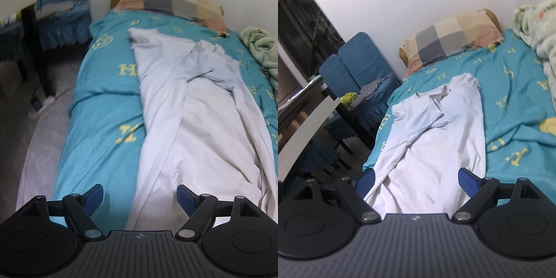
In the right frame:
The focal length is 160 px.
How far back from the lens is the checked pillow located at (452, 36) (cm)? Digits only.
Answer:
86.7
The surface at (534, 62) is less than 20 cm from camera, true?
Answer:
Nope.
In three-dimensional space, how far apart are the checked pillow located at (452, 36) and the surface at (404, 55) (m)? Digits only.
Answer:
0.447
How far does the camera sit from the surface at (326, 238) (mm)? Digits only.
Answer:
41
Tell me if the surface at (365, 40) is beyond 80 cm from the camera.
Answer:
Yep.
